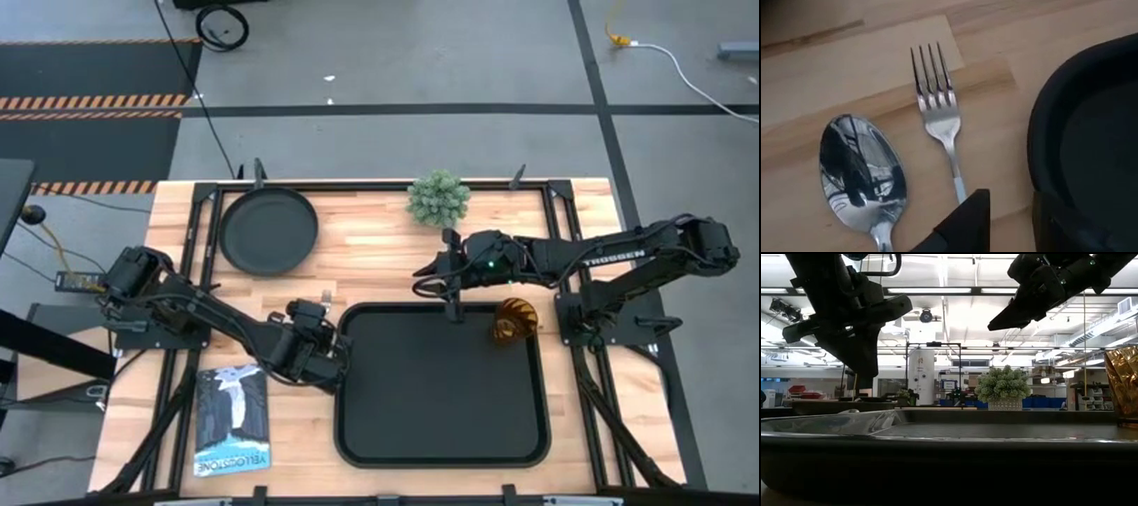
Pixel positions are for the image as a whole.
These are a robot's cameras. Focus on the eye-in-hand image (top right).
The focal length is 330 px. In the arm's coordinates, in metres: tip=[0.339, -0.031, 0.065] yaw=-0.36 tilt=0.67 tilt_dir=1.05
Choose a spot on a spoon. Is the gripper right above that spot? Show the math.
Spoon: at (864, 181)
Where the gripper would land: (986, 226)
Error right in the picture: about -0.063 m
Error up in the picture: about 0.020 m
Picture right, in the arm's axes = (cos(yaw), sin(yaw)) = (cos(-0.36), sin(-0.36)) = (0.936, -0.352)
Picture up, in the arm's axes = (-sin(yaw), cos(yaw)) = (0.352, 0.936)
Move = error right * picture right + error up * picture up = -0.063 * (0.936, -0.352) + 0.020 * (0.352, 0.936) = (-0.052, 0.041) m
Target = tip + move = (0.339, -0.031) + (-0.052, 0.041) = (0.287, 0.010) m
Length of the move = sqrt((-0.052)^2 + 0.041^2) = 0.066 m
Lined up (within 0.02 m)? 0.066 >= 0.02, so no
